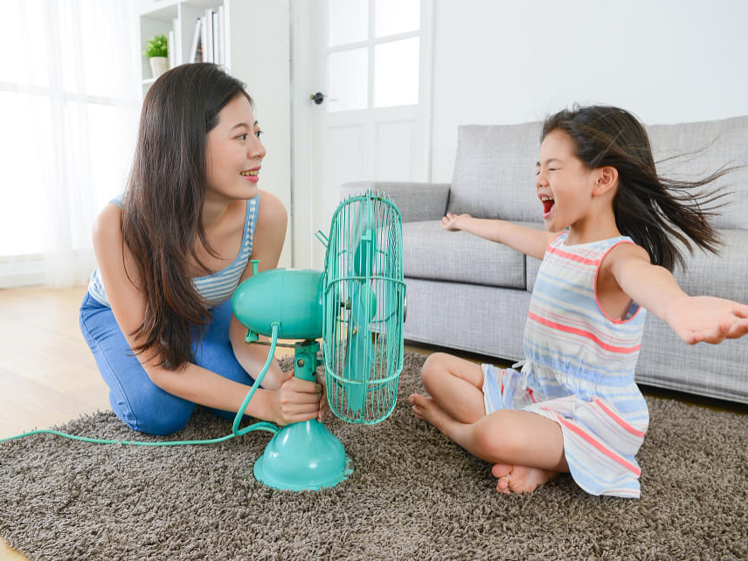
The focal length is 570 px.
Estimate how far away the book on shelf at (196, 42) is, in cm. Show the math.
Edge pixels: (198, 18), (197, 62)
Actual size ≈ 27.0 cm
Apparent size = √((198 − 197)² + (62 − 18)²) = 44 px
Distance from the camera = focal length × actual size / apparent size = 570 × 27.0 / 44 = 349.8 cm
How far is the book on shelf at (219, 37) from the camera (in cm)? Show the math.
Edge pixels: (219, 6), (221, 68)
Actual size ≈ 35.8 cm
Apparent size = √((221 − 219)² + (68 − 6)²) = 62 px
Distance from the camera = focal length × actual size / apparent size = 570 × 35.8 / 62 = 329.1 cm
